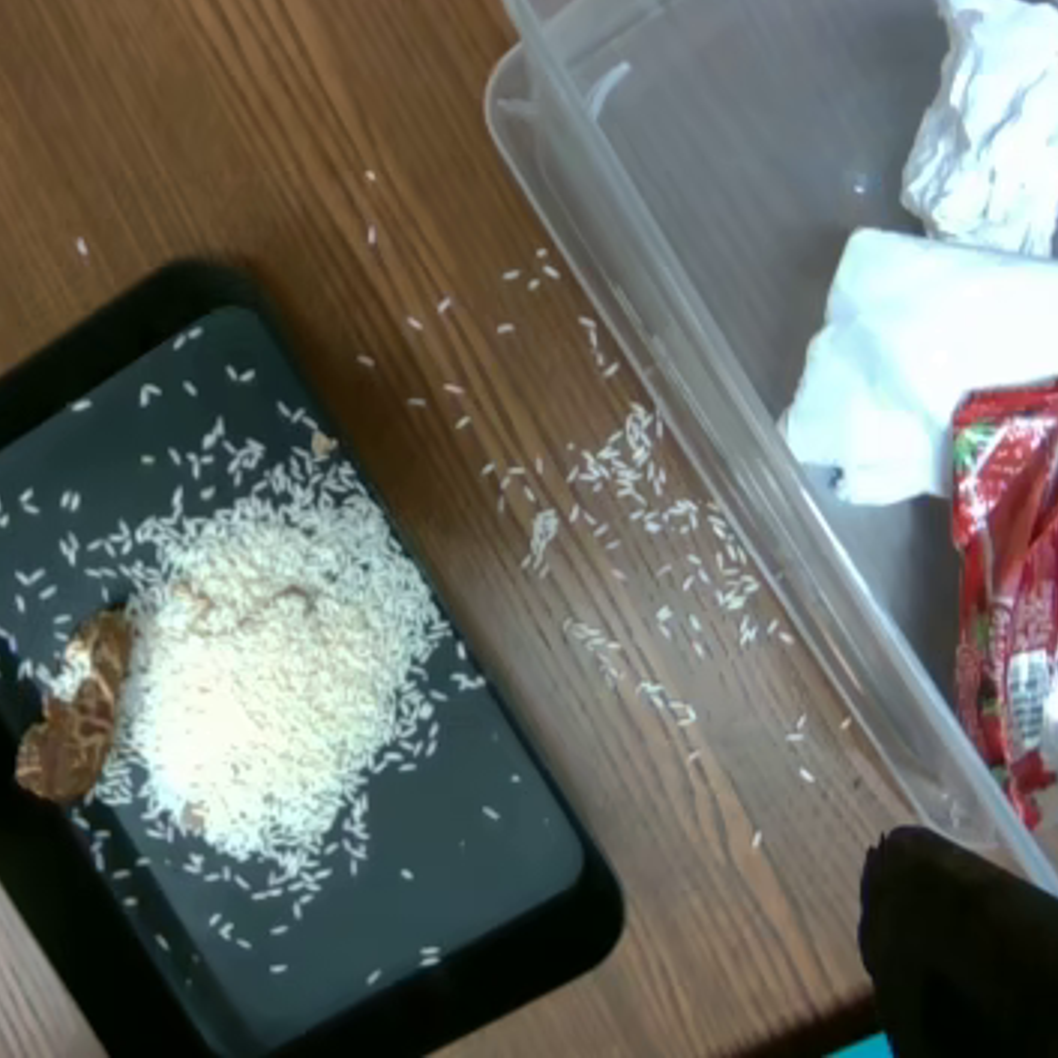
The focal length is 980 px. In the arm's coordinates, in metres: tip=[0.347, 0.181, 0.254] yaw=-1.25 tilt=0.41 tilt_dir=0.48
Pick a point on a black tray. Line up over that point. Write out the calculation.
Black tray: pixel (505, 897)
Where the gripper would land: (451, 578)
Gap right in the image ≈ 0.022 m
Gap up in the image ≈ -0.119 m
Image right, in the arm's axes = (cos(yaw), sin(yaw)) = (cos(-1.25), sin(-1.25)) = (0.315, -0.949)
Image up, in the arm's axes = (-sin(yaw), cos(yaw)) = (0.949, 0.315)
Move = gap right * image right + gap up * image up = 0.022 * (0.315, -0.949) + (-0.119) * (0.949, 0.315) = (-0.106, -0.058) m
Goal = tip + move = (0.347, 0.181) + (-0.106, -0.058) = (0.241, 0.123) m
Distance to move = sqrt((-0.106)^2 + (-0.058)^2) = 0.121 m
Lined up before the move (within 0.02 m)? 0.121 >= 0.02, so no
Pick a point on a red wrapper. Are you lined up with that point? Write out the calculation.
Red wrapper: pixel (1044, 433)
Where the gripper would land: (451, 578)
Gap right in the image ≈ 0.183 m
Gap up in the image ≈ 0.052 m
Image right, in the arm's axes = (cos(yaw), sin(yaw)) = (cos(-1.25), sin(-1.25)) = (0.315, -0.949)
Image up, in the arm's axes = (-sin(yaw), cos(yaw)) = (0.949, 0.315)
Move = gap right * image right + gap up * image up = 0.183 * (0.315, -0.949) + 0.052 * (0.949, 0.315) = (0.107, -0.157) m
Goal = tip + move = (0.347, 0.181) + (0.107, -0.157) = (0.454, 0.024) m
Distance to move = sqrt(0.107^2 + (-0.157)^2) = 0.190 m
Lined up (within 0.02 m)? 0.190 >= 0.02, so no
